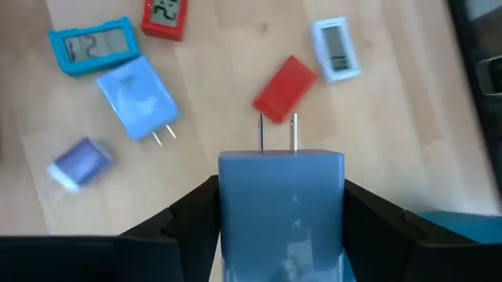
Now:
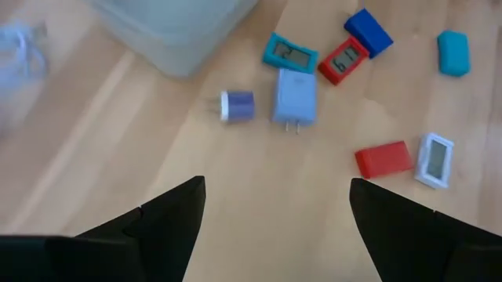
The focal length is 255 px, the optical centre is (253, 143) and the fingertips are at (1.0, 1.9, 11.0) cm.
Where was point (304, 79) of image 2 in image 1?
[131, 72]
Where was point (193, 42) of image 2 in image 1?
out of view
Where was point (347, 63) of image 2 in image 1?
[173, 8]
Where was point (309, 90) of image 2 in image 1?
[147, 82]
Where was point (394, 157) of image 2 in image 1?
[293, 81]
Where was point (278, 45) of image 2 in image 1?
[72, 43]
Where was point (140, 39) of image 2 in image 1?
out of view
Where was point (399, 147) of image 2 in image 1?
[292, 65]
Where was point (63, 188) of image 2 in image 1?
out of view
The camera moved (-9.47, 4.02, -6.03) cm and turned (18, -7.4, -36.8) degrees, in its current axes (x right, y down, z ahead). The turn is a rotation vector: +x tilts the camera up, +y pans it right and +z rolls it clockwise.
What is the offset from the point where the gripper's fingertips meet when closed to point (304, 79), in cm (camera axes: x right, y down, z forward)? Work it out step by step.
Same point in image 1: (131, 72)
Lens distortion: small
Corrected for the turn = (131, 72) rotated by (-18, 7.4, 36.8) degrees = (210, 108)
Shift in x = 210 - 304 = -94 px
Pixels from centre = 210 - 253 = -43 px
Depth = (focal length × move right - pixels from centre × move ahead) / shift = (255 × (-9.47) - (-43) × (-6.03)) / (-94) = (-2414.85 - 259.29) / (-94) = -2674.14 / (-94) = 28.4 cm
Right of the camera = (x - centre x) × depth / focal length = (304 - 253) × 28.4 / 255 = 5.7 cm
Down from the camera = (y - centre y) × depth / focal length = (79 - 143) × 28.4 / 255 = -7.1 cm
Offset = (right, down, depth) - fingertips = (5.7, -7.1, 28.4) - (1.0, 1.9, 11.0) = (4.7, -9.0, 17.4) cm
Would closing now pinch that exact spot? no
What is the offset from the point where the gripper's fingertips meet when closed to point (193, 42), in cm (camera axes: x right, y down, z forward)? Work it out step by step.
Same point in image 1: out of view, so can't triangulate
Depth ≈ 24.3 cm
Right of the camera = (x - centre x) × depth / focal length = (193 - 253) × 24.3 / 255 = -5.7 cm
Down from the camera = (y - centre y) × depth / focal length = (42 - 143) × 24.3 / 255 = -9.6 cm
Offset = (right, down, depth) - fingertips = (-5.7, -9.6, 24.3) - (1.0, 1.9, 11.0) = (-6.7, -11.5, 13.3) cm
Would closing now pinch that exact spot? no
